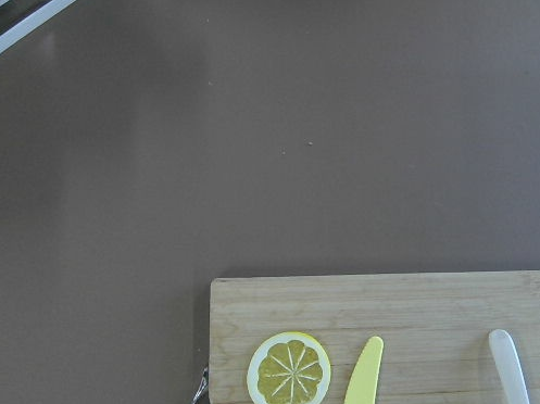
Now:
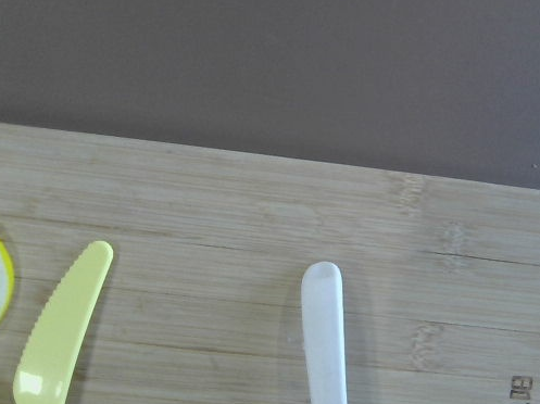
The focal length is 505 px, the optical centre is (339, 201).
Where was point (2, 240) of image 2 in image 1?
[321, 344]
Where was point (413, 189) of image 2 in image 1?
[536, 280]
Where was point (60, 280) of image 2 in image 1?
[356, 363]
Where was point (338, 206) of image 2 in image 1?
[497, 296]
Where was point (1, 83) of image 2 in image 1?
[294, 252]
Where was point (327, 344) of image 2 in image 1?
[513, 376]
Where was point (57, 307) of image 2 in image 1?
[358, 379]
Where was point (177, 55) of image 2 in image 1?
[389, 222]
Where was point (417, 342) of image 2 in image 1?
out of view
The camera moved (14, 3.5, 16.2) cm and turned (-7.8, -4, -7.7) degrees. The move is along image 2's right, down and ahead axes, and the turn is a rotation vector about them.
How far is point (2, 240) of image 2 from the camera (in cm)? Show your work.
Same point in image 1: (321, 344)
Lens distortion: small
Corrected for the turn = (321, 344) rotated by (7.8, 4, 7.7) degrees = (342, 271)
Shift in x = 342 - 2 = 340 px
Pixels from centre = 342 - 339 = 3 px
Depth = (focal length × move right - pixels from centre × move ahead) / shift = (505 × 14 - 3 × 16.2) / 340 = (7070 - 48.6) / 340 = 7021.4 / 340 = 20.7 cm
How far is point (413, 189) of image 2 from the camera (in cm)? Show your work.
Same point in image 1: (536, 280)
Lens distortion: small
Corrected for the turn = (536, 280) rotated by (7.8, 4, 7.7) degrees = (566, 240)
Shift in x = 566 - 413 = 153 px
Pixels from centre = 566 - 339 = 227 px
Depth = (focal length × move right - pixels from centre × move ahead) / shift = (505 × 14 - 227 × 16.2) / 153 = (7070 - 3677.4) / 153 = 3392.6 / 153 = 22.2 cm
